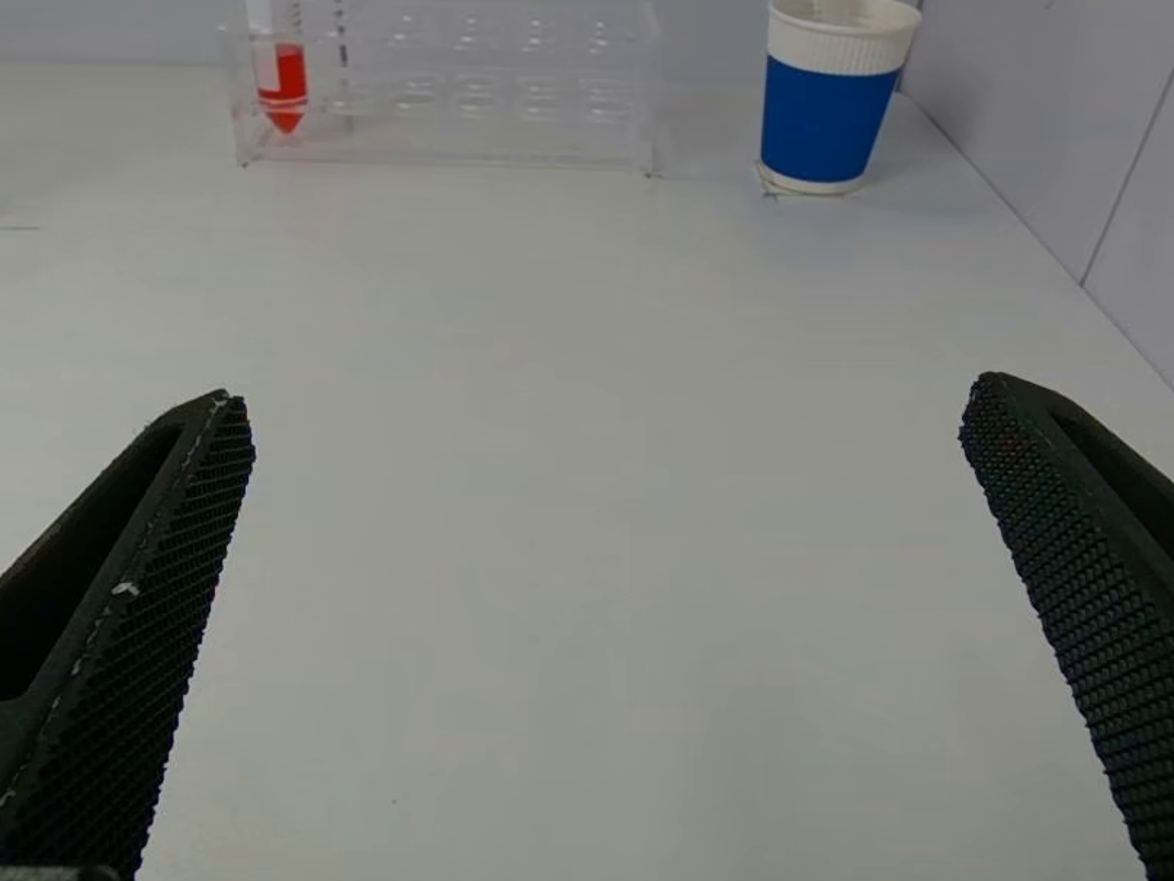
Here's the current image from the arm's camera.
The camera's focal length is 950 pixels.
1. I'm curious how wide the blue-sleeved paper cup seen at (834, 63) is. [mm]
63 millimetres
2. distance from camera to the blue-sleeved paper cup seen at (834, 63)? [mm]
470 millimetres
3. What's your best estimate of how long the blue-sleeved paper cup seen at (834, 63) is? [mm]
90 millimetres
